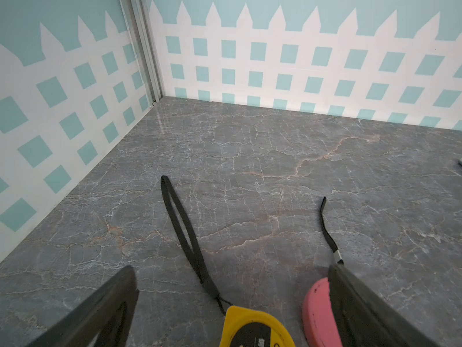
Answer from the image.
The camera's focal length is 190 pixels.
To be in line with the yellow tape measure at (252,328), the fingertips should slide 16 mm to the right.
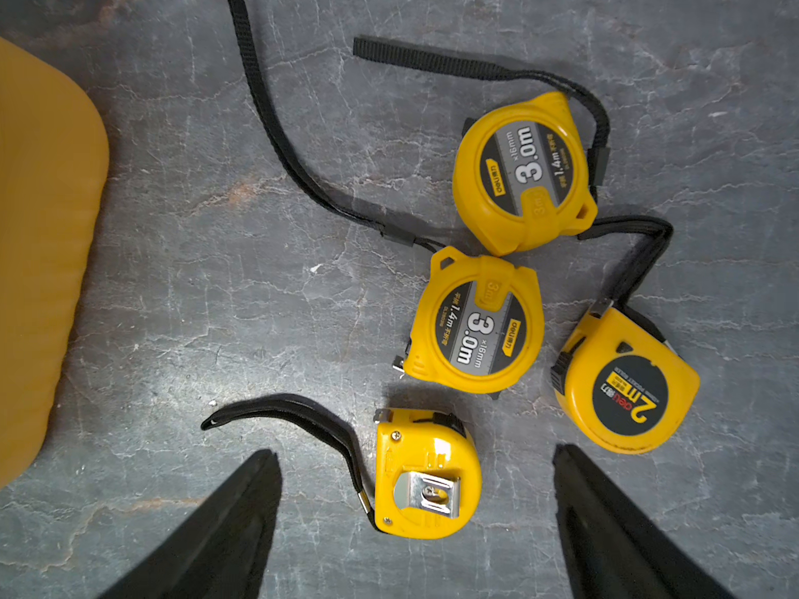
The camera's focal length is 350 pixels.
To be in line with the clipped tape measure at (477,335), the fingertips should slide 28 mm to the right.
